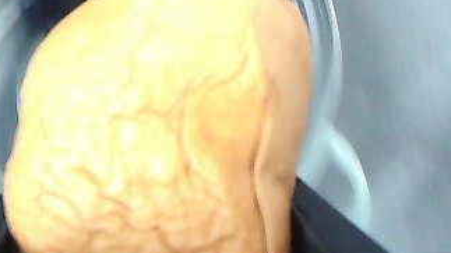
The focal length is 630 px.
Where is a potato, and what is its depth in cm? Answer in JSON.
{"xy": [152, 169], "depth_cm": 8.6}
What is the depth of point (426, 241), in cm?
40.5
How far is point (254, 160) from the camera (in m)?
0.090
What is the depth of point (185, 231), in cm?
8.6
